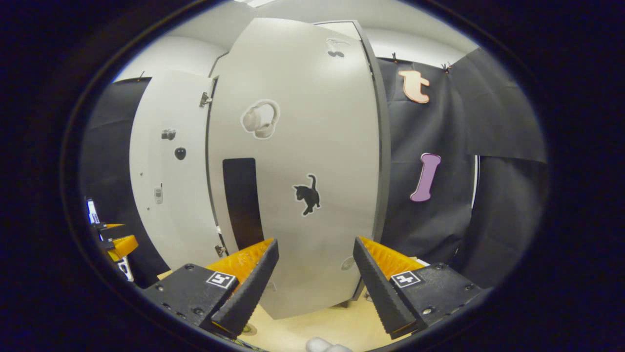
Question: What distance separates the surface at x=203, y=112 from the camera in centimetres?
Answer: 36.4 cm

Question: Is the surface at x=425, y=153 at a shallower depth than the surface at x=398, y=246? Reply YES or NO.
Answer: YES

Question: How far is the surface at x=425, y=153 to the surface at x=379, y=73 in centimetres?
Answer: 64.4 cm

